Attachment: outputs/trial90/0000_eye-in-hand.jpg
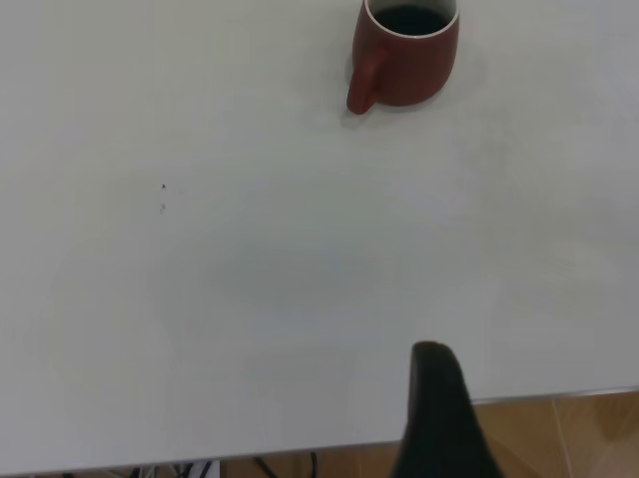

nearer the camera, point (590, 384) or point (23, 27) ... point (590, 384)
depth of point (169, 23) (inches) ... 25.0
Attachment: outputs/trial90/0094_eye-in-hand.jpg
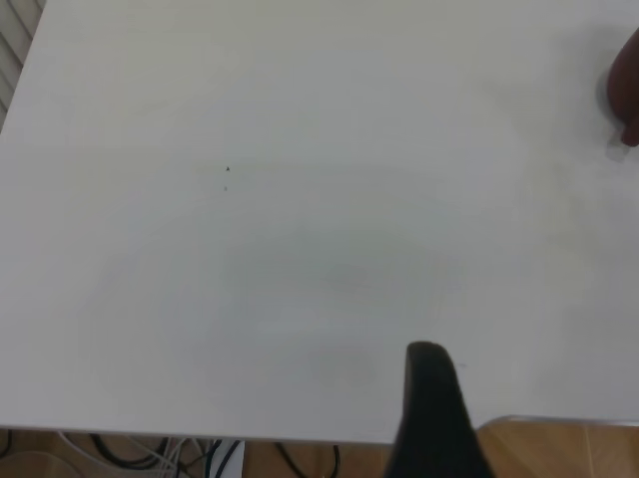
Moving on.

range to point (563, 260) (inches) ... 20.2
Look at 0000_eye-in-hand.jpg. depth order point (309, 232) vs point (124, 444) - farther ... point (309, 232)
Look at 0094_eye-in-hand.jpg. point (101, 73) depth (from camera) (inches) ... 24.2
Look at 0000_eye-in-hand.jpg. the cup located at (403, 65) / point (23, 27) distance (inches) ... 15.7
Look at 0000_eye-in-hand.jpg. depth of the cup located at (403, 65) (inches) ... 20.6
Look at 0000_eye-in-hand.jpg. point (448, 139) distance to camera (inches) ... 22.4
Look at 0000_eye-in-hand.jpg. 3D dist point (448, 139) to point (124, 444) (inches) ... 14.8
